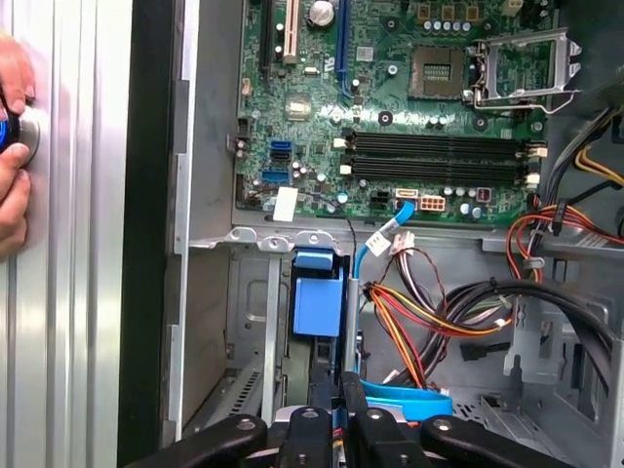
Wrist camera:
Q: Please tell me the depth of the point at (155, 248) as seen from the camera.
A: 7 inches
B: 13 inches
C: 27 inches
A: A
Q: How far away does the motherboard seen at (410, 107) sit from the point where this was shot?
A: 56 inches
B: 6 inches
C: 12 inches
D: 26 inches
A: C
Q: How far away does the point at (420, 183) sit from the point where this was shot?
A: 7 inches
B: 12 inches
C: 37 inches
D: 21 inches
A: B
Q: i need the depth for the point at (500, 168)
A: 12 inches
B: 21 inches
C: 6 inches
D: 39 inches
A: A
